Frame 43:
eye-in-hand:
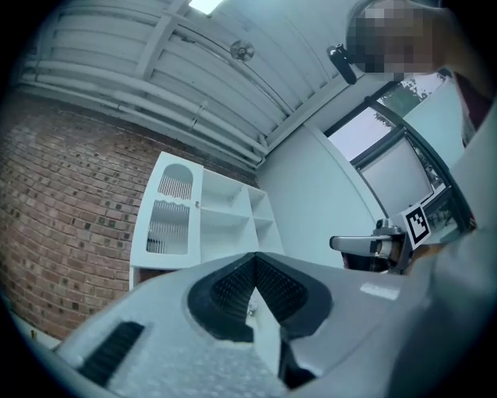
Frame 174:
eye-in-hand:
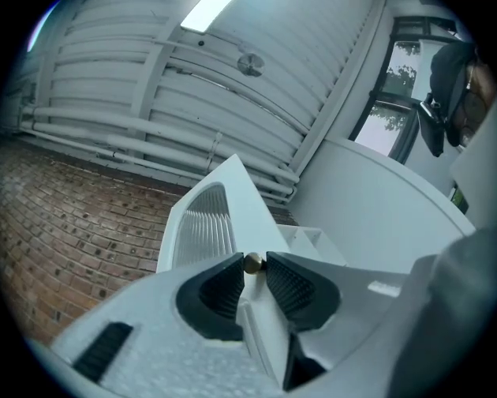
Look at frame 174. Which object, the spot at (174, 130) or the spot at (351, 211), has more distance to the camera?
The spot at (351, 211)
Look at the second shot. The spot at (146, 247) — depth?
0.479 m
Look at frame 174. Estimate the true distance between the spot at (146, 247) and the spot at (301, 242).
0.860 m
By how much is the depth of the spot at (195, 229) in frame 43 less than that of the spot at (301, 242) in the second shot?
0.100 m
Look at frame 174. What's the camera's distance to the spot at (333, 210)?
1.041 m
